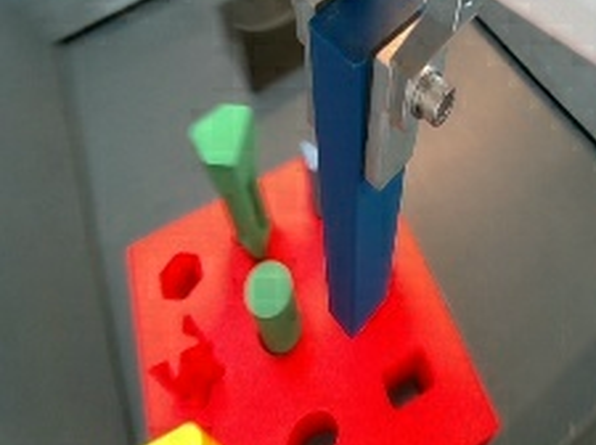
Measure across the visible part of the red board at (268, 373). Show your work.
Real span ≈ 22.8 cm
Endpoints: (150, 433), (435, 291)
Span in pixels = √((435 − 150)² + (433 − 291)²) = 318 px
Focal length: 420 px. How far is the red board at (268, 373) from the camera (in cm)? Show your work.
Depth = focal length × real span ÷ span in pixels = 420 × 22.8 ÷ 318 = 30.1 cm
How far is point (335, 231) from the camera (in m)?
0.178
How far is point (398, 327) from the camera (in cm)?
31.8
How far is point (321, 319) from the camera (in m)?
0.326
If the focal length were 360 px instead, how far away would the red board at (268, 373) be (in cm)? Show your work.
Depth = focal length × real span ÷ span in pixels = 360 × 22.8 ÷ 318 = 25.8 cm
